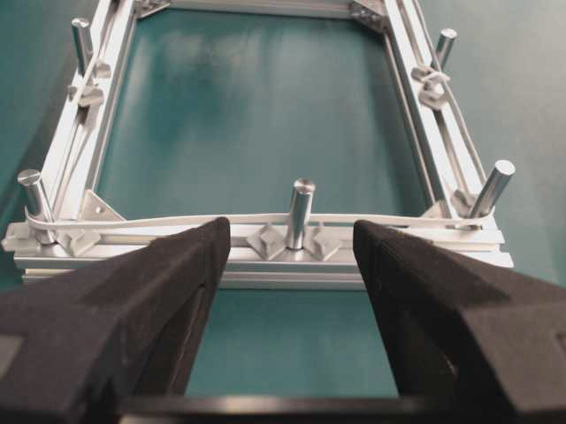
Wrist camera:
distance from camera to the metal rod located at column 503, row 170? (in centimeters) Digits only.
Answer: 33.2
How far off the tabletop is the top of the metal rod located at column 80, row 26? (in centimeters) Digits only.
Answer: 8.2
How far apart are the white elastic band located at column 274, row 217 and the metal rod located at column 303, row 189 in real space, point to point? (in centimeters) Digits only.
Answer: 5.1
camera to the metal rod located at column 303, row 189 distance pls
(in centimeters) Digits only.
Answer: 30.9
